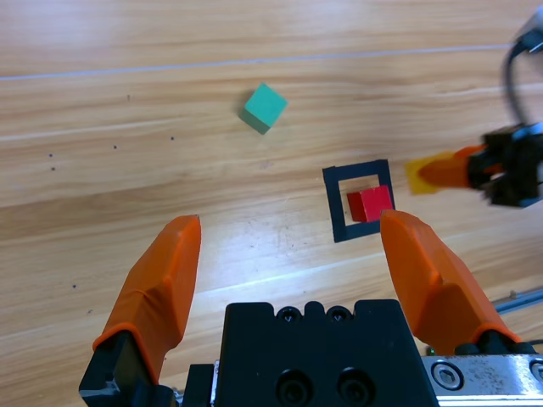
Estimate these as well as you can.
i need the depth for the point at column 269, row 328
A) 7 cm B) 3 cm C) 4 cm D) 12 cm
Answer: A
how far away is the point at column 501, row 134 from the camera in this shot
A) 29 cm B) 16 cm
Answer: A
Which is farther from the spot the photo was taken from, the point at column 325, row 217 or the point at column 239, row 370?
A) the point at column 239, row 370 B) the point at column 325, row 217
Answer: B
